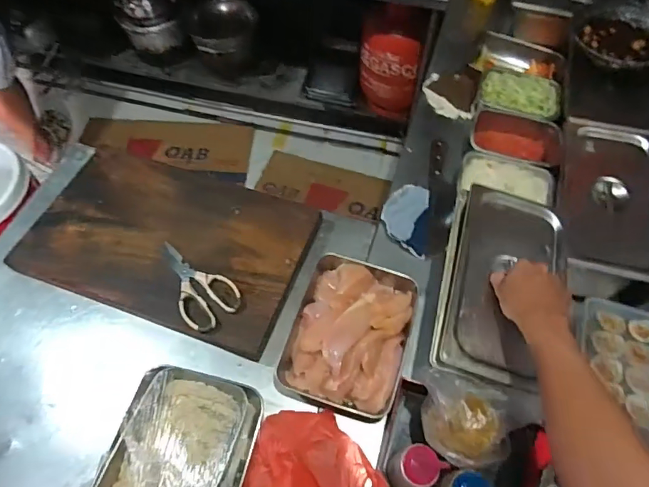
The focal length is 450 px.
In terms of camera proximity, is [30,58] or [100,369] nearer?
[100,369]

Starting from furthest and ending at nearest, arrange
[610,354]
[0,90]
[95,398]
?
[0,90], [95,398], [610,354]

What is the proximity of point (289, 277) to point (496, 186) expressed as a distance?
1.487 feet

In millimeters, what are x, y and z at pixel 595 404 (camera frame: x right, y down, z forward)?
(267, 159, 442)

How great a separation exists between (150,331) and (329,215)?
1.342ft

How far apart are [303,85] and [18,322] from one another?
1.56 metres

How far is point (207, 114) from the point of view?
2.25 metres

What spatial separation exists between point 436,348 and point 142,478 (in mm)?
449

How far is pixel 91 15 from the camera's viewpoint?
81.60 inches

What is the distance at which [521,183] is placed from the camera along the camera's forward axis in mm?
905

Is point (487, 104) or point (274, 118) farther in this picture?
point (274, 118)

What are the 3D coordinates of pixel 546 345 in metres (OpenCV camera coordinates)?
(0.254, 0.116, 0.512)

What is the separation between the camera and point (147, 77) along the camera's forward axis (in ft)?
7.15

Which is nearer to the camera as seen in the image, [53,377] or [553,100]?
[53,377]

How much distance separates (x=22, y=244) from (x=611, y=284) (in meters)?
1.10

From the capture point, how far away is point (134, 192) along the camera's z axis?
905mm

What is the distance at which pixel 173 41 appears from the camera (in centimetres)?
207.7

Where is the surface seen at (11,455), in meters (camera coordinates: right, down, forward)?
(-0.482, 0.326, 0.714)

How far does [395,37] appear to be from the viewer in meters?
1.68

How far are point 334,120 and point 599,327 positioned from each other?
1598mm

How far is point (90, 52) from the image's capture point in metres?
2.16

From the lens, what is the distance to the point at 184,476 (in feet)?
2.11

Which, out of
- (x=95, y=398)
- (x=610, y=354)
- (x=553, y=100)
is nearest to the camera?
(x=610, y=354)
